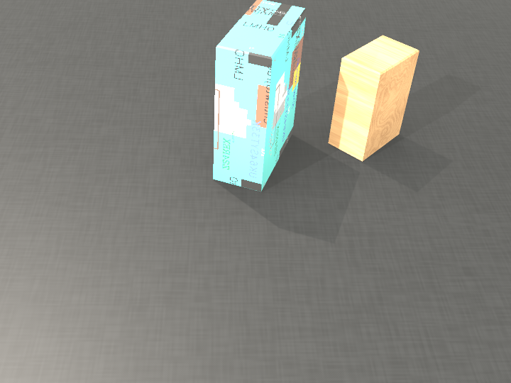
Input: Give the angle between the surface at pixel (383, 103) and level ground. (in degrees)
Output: 90
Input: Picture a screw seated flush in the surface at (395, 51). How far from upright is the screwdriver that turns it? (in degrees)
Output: 0
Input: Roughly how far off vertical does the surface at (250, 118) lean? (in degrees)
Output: 0
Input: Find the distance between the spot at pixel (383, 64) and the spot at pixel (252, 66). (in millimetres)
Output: 83
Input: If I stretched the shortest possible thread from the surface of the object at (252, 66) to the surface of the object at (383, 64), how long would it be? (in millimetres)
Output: 23
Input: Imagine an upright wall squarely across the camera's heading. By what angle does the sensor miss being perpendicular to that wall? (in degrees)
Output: 50
